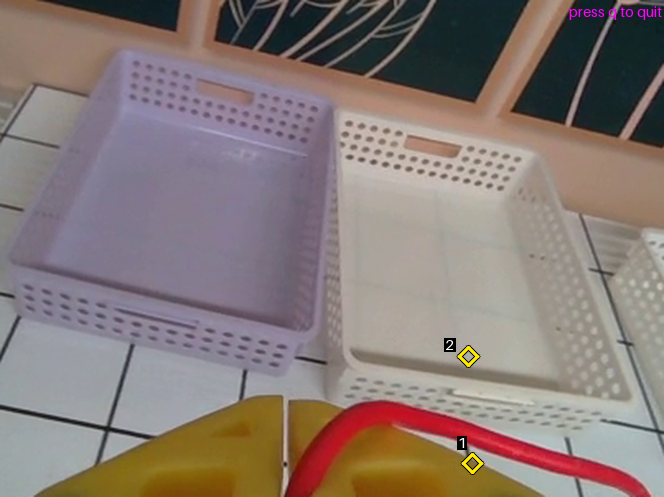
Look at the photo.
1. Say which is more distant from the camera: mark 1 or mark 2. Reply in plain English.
Mark 2.
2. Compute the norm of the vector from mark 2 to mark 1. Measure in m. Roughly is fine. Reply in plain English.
Somewhere around 0.59 metres.
